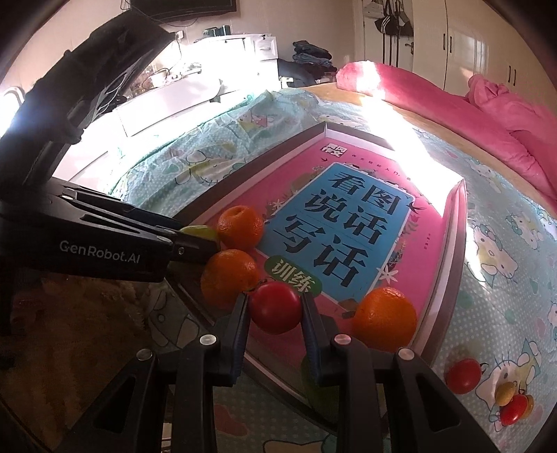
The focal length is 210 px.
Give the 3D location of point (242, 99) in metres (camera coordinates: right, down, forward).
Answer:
(-0.091, -0.391, 0.481)

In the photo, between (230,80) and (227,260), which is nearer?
(227,260)

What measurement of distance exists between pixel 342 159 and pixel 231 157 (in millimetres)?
161

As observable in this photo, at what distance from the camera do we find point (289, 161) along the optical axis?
264mm

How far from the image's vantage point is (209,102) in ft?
3.257

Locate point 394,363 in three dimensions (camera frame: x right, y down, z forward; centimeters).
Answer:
(4.4, 4.5, 6.2)

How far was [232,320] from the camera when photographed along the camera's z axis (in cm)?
9.1

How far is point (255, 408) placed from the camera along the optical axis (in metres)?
0.111

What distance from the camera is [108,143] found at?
70.6cm

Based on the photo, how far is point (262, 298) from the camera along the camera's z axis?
0.345 ft

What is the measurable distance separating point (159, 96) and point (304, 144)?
1004 millimetres

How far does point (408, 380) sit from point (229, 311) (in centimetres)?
11.7

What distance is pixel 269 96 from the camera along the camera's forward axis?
1.435 ft

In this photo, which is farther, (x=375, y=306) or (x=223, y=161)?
(x=223, y=161)

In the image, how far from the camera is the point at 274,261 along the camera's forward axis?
0.173 metres

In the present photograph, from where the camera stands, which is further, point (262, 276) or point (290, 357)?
point (262, 276)

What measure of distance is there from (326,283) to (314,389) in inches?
3.26
